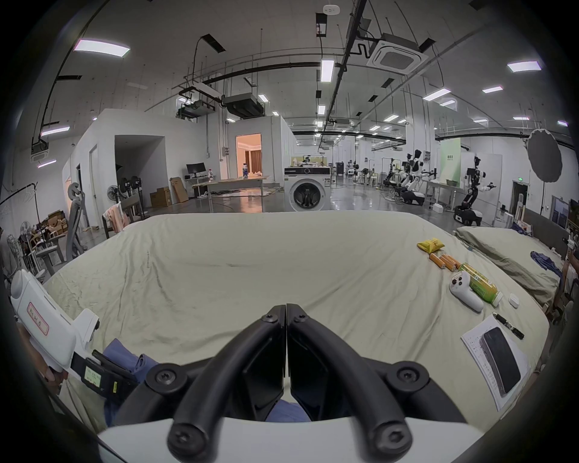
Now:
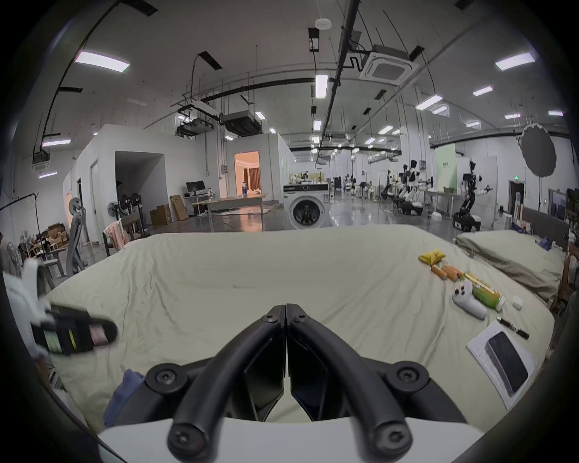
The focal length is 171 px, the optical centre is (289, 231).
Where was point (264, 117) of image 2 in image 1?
[267, 100]
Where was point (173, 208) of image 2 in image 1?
[173, 190]
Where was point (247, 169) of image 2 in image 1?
[248, 151]
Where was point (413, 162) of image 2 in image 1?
[418, 152]
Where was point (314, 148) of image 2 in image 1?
[317, 133]
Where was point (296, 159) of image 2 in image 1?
[299, 143]
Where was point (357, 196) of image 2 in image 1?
[359, 182]
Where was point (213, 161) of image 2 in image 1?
[214, 143]
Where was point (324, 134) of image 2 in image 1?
[328, 119]
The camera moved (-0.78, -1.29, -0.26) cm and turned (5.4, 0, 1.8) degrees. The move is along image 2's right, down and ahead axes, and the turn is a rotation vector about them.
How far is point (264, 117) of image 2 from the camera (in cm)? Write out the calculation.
In image 1: (267, 100)
Lens distortion: too large to triangulate
Depth ≈ 752.2 cm
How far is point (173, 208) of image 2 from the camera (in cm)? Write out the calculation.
In image 1: (173, 190)
Lens distortion: too large to triangulate
Depth ≈ 492.4 cm
